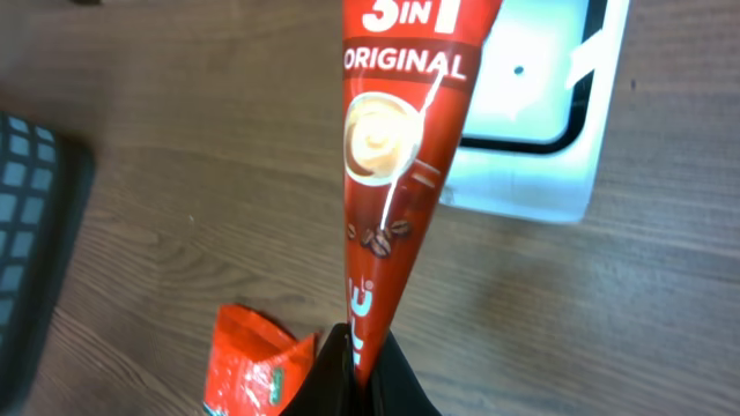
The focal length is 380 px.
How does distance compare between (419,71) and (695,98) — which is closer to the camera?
(419,71)

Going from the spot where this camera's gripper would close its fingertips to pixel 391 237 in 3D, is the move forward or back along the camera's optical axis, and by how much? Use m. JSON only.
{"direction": "back", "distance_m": 0.026}

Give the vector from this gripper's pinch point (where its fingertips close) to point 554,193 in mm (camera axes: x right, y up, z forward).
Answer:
(86, 41, 76)

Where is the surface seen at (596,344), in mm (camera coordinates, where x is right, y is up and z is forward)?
(123, -74, 199)

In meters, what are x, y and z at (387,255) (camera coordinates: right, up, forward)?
(0.004, -0.009, 0.070)

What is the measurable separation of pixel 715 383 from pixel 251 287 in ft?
0.96

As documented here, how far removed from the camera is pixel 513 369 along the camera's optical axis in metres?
0.21

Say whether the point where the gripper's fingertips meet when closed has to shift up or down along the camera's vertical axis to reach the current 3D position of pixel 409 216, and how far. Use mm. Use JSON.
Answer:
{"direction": "up", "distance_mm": 33}

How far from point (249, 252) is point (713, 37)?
333 millimetres

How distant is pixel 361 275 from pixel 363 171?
0.065 feet

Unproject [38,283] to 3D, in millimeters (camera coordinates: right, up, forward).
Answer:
(-362, -85, 410)

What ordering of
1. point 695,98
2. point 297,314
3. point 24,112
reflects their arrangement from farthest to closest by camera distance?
point 24,112 → point 297,314 → point 695,98

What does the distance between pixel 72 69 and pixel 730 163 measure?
683mm

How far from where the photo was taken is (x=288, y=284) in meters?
0.29

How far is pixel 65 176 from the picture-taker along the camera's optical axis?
1.364 ft

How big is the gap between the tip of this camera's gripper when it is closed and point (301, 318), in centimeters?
20.1

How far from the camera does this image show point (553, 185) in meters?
0.17

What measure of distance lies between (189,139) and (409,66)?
0.36 meters

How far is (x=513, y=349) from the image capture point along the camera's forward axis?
0.22m

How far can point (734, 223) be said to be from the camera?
182 mm

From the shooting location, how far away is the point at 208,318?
325mm

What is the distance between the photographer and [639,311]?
193 millimetres

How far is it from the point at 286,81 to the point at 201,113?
0.342 ft

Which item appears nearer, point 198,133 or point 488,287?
point 488,287

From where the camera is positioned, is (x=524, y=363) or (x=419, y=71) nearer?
(x=419, y=71)

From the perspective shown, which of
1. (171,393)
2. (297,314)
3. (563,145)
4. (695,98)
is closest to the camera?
(563,145)

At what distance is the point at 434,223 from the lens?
0.25 metres
